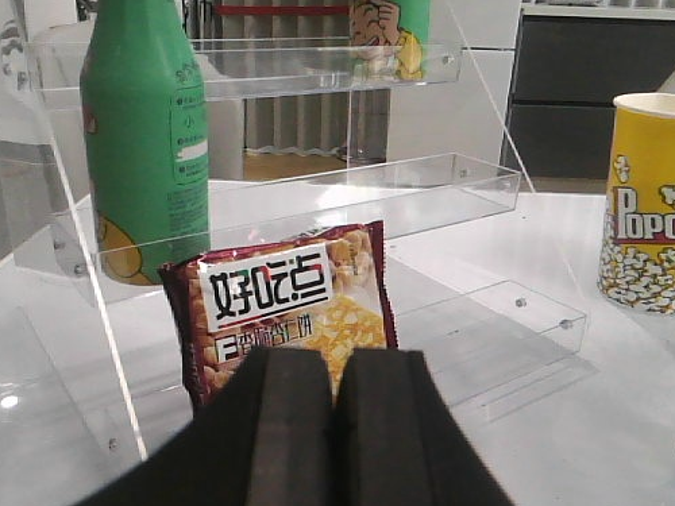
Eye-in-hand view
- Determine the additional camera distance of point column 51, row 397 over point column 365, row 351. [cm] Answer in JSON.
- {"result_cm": 33.9}
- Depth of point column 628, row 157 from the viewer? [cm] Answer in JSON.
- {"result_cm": 55.9}
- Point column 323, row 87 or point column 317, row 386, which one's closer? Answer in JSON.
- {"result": "point column 317, row 386"}
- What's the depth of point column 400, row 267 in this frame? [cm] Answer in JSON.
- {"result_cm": 67.4}
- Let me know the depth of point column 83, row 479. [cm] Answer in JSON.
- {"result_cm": 37.7}
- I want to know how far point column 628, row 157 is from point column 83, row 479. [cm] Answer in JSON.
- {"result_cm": 47.6}
